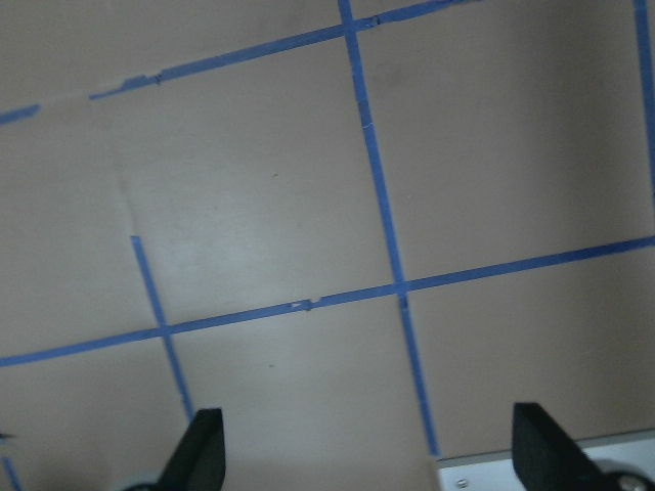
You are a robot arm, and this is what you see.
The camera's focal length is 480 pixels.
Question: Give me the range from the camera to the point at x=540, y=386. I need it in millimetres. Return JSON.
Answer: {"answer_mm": 467}

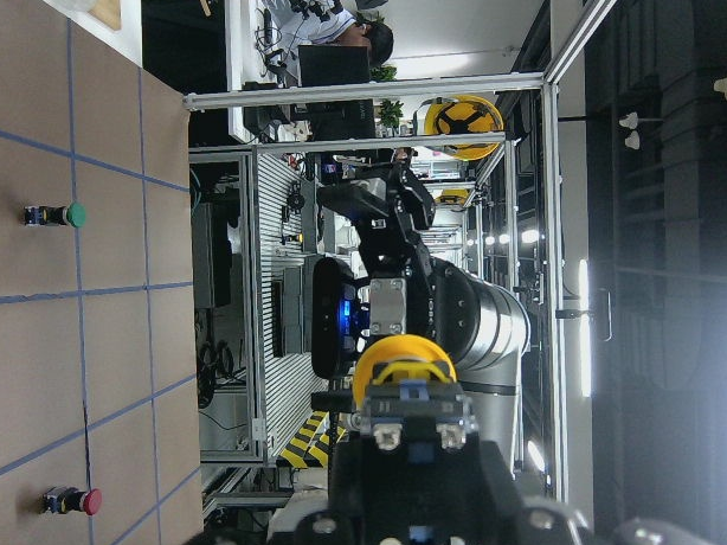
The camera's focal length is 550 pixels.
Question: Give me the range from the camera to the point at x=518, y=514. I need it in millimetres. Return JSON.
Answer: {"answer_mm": 115}

